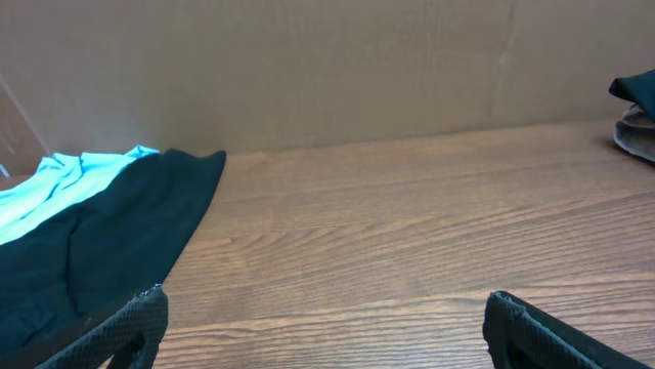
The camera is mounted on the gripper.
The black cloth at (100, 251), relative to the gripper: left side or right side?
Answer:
I'm going with left.
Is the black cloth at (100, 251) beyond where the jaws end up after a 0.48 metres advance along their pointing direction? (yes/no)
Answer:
No
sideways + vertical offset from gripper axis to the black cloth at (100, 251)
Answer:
It's 0.249 metres to the left and 0.151 metres down.
